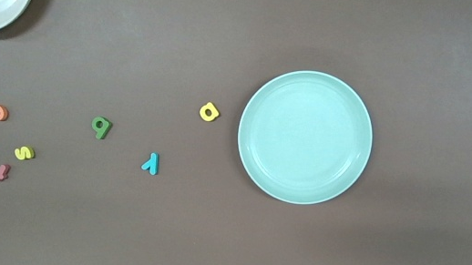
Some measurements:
The blue plate near (304, 127) width? -> 19.8 centimetres.
How far back from the lens is the blue plate near (304, 127)? -> 53.9 centimetres.
